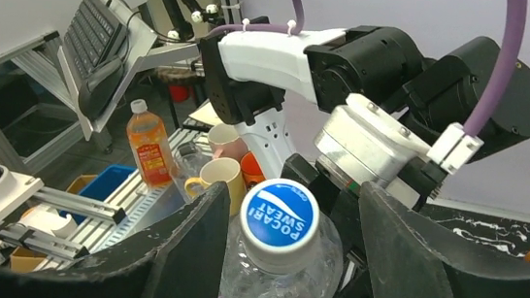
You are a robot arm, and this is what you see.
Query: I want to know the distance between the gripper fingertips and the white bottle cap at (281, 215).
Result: 1.6 cm
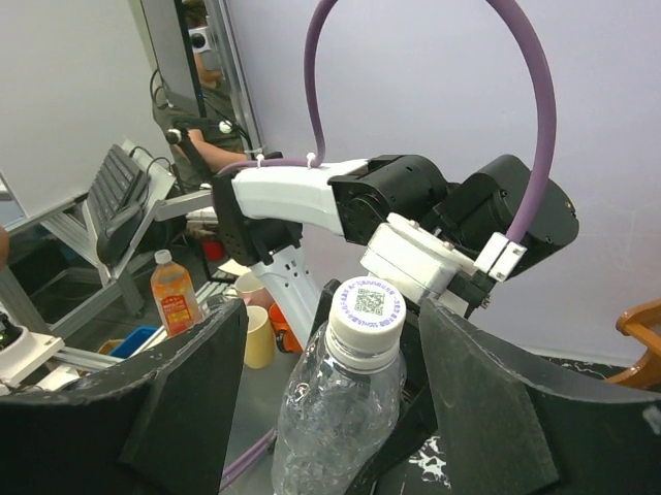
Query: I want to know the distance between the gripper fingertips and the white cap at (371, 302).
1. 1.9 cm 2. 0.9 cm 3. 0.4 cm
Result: 1
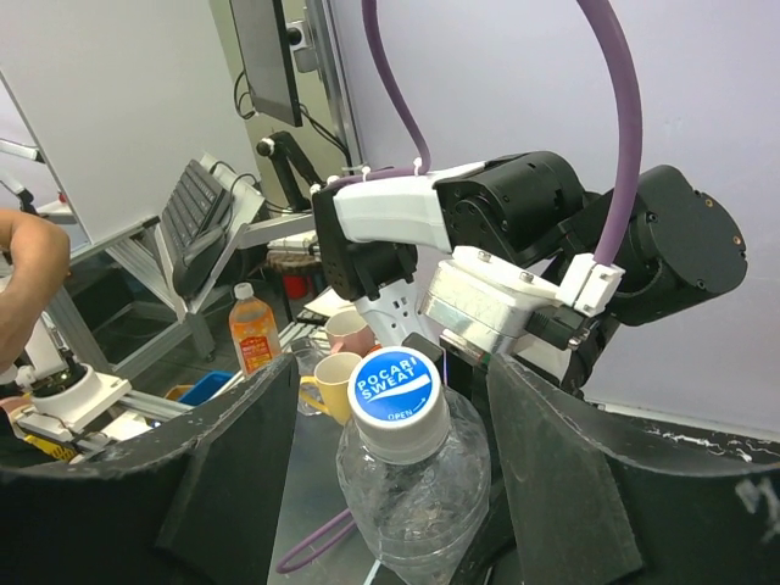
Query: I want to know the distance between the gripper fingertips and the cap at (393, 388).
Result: 0.9 cm
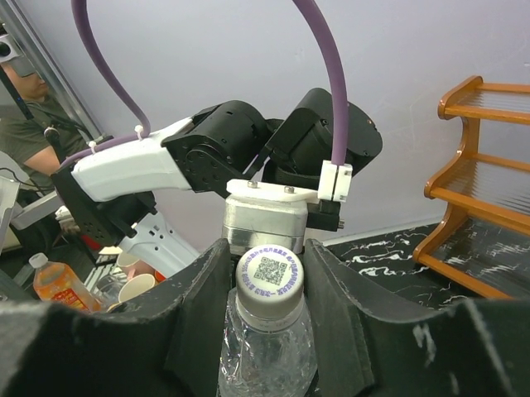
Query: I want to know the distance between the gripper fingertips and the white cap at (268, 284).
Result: 2.1 cm
